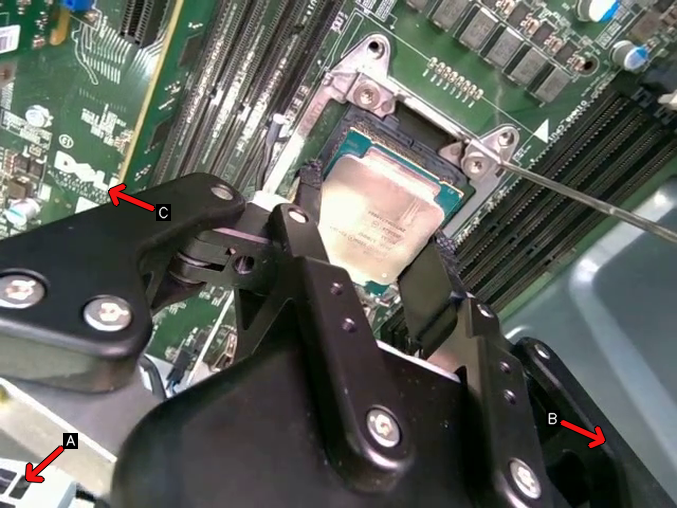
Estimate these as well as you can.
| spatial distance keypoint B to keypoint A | 259 millimeters |
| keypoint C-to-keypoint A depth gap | 43 millimeters |
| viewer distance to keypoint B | 88 millimeters |
